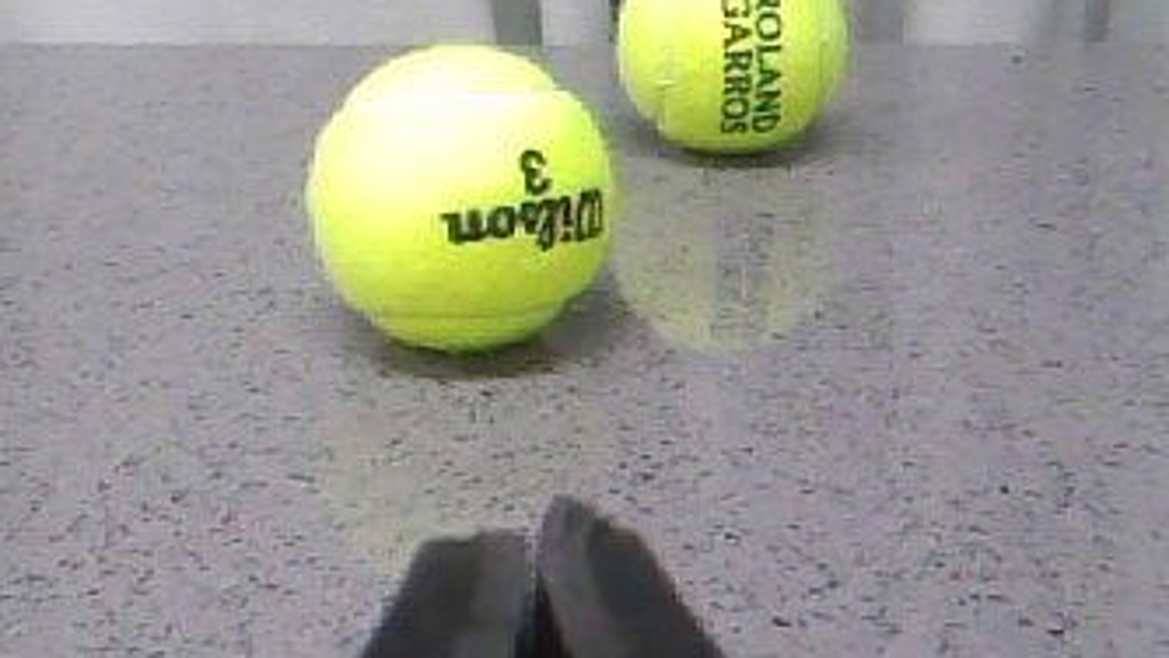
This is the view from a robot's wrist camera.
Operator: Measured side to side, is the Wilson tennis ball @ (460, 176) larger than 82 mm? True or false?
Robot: false
